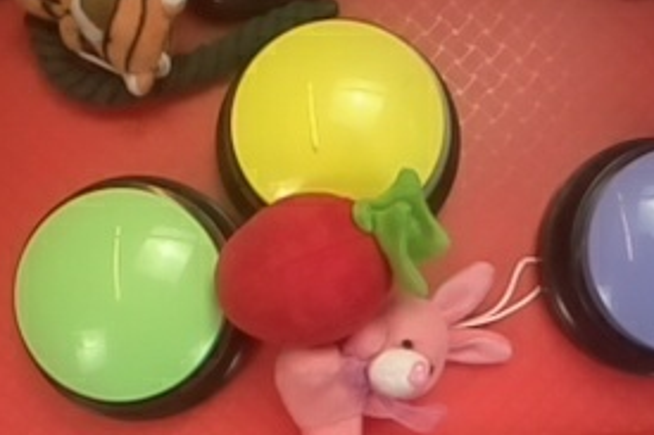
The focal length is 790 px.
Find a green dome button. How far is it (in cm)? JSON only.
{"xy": [120, 293], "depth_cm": 25.1}
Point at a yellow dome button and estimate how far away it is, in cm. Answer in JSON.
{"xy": [341, 108], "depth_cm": 25.3}
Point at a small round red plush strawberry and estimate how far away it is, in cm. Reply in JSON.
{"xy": [293, 272], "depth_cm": 22.9}
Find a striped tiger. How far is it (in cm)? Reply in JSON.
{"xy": [103, 3], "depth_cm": 25.5}
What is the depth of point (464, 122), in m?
0.30
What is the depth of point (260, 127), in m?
0.26
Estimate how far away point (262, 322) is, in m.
0.24
